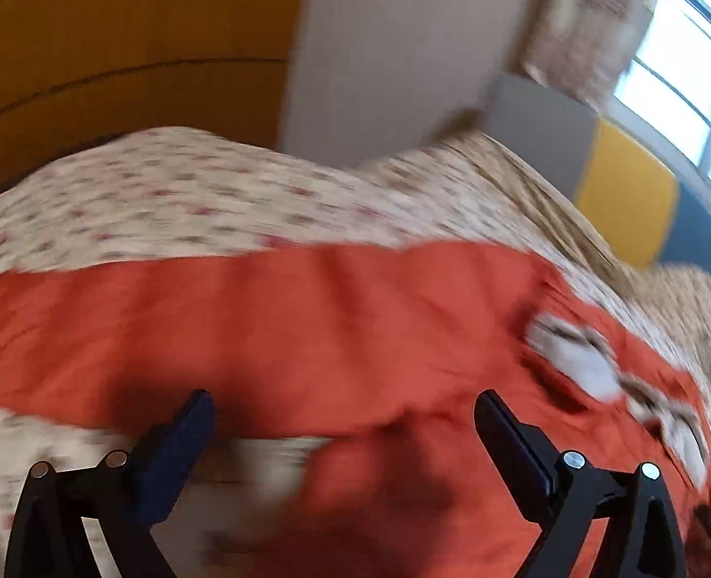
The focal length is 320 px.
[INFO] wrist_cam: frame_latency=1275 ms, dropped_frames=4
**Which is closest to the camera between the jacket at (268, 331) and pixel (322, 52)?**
the jacket at (268, 331)

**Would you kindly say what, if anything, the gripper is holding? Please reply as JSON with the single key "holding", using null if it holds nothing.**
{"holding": null}

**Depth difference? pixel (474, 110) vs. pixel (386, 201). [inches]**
roughly 27.1 inches

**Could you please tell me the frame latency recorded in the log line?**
The recorded frame latency is 1275 ms.

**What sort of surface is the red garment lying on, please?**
A bed with a floral-patterned cover

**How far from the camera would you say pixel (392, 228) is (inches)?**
roughly 14.0 inches

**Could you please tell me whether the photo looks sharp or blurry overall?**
Blurry overall

